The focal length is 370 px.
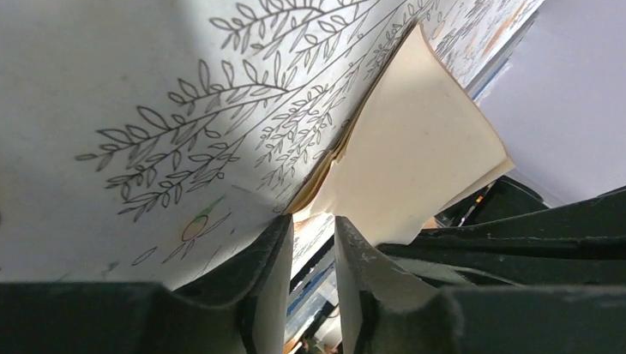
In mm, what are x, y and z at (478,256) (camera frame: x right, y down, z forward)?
(65, 31, 143)

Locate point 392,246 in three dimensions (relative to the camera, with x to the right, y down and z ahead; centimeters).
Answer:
(3.4, 3.0, 15.9)

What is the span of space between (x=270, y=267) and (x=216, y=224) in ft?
0.075

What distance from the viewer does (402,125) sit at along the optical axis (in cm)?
13.9

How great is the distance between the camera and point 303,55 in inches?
3.27

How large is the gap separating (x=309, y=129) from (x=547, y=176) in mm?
745

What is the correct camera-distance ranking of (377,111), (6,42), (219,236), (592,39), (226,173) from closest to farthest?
(6,42) → (226,173) → (219,236) → (377,111) → (592,39)

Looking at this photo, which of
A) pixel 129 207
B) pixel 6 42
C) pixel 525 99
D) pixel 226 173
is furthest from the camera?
pixel 525 99

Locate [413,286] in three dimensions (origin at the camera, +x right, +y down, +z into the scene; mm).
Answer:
(21, 23, 76)

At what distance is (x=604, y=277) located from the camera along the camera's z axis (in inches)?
4.76

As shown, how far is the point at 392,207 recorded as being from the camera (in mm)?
150

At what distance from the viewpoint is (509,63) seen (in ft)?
2.013

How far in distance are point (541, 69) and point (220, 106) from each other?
664 millimetres

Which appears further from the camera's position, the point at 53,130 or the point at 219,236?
the point at 219,236

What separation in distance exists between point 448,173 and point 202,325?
117mm

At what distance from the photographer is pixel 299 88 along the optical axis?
91 mm

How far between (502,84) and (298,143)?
0.649 m

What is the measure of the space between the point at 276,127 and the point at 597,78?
639 millimetres

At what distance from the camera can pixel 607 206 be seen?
13.0 cm

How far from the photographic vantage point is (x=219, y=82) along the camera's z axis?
66 mm

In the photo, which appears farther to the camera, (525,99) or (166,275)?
(525,99)

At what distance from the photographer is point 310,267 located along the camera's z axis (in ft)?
1.020

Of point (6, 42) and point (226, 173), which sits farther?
point (226, 173)
